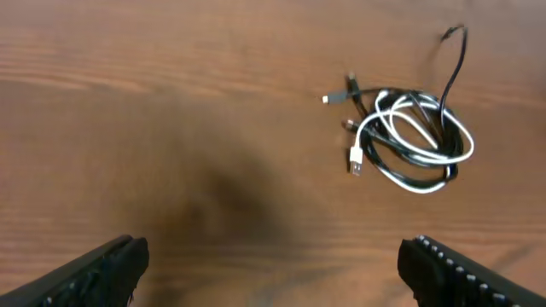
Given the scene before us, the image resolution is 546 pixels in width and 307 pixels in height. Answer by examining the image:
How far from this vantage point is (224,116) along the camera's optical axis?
0.28 metres

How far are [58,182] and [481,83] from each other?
51.6cm

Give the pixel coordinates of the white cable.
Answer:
(380, 119)

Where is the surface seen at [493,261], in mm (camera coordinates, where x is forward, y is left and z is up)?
(254, -203, -100)

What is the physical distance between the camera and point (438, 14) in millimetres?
471

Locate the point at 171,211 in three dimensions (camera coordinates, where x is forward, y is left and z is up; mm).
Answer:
(224, 84, -46)

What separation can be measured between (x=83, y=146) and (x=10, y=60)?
12.8 centimetres

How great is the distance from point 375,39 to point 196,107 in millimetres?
280

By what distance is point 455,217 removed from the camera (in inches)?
10.66

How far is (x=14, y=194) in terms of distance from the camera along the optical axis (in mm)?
209

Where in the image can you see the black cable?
[461,56]

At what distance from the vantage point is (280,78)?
323 millimetres

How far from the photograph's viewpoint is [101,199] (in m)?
0.22

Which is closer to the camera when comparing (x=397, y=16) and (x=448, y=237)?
(x=448, y=237)

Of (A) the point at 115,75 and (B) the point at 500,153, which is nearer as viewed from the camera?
(A) the point at 115,75

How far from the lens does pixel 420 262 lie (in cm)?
8.9

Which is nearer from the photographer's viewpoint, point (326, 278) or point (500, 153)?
point (326, 278)

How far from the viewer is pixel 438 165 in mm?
293

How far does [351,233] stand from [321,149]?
0.283 ft
